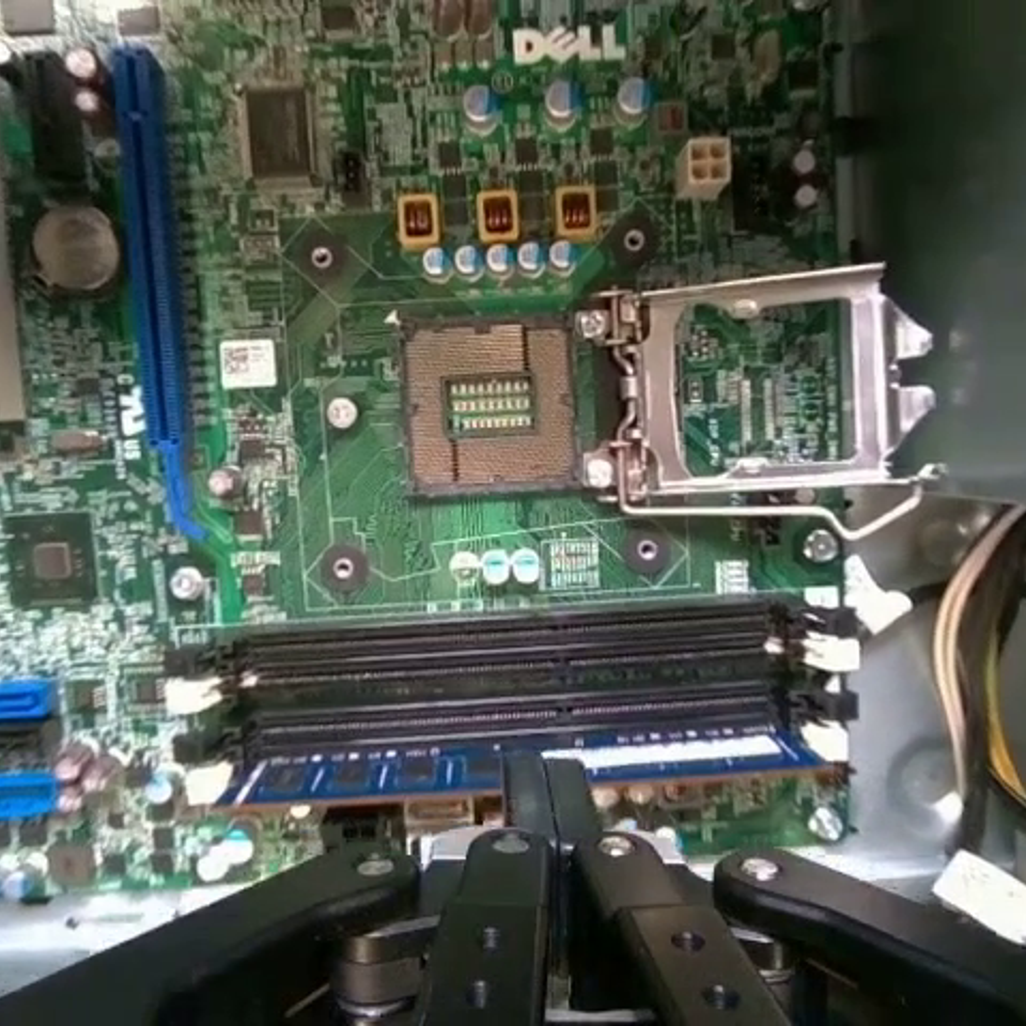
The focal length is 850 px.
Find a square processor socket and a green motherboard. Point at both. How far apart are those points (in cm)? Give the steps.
Square processor socket: at (490, 385), depth ~ 20.3 cm
Green motherboard: at (409, 180), depth ~ 19.9 cm
Offset across the image ~ 5.2 cm
Depth offset = 20.3 - 19.9 = 0.4 cm
Distance = sqrt(offset across the image**2 + depth offset**2) = sqrt(5.2**2 + 0.4**2) = 5.2 cm
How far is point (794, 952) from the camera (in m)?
0.101
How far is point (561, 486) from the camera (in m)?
0.205
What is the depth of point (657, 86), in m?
0.198
